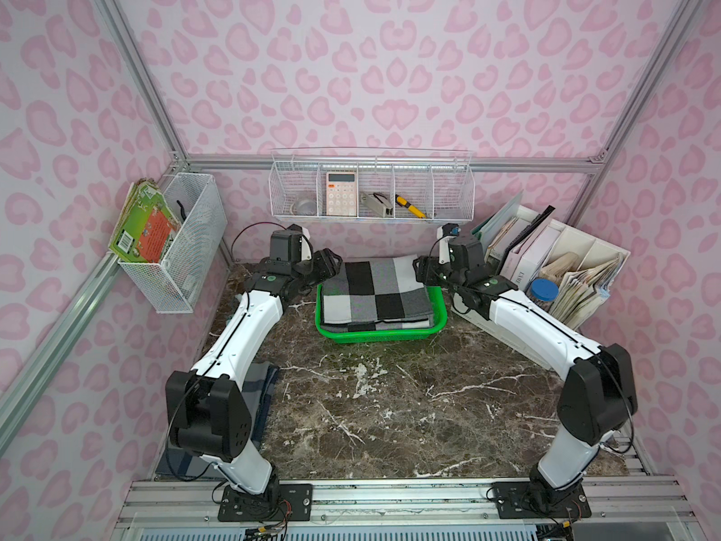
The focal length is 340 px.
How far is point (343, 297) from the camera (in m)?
0.983
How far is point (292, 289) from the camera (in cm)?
63.8
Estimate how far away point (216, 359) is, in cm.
47.9
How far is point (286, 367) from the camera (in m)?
0.970
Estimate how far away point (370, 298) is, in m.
0.997
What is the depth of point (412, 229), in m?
1.176
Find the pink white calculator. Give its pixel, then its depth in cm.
(337, 203), 97.0 cm
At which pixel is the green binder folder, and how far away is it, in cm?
(485, 231), 86.0 cm
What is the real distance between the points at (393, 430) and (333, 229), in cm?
69.1
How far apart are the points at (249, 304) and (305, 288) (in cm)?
23.8
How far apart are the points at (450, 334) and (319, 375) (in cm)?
41.1
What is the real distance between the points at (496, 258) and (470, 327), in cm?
24.6
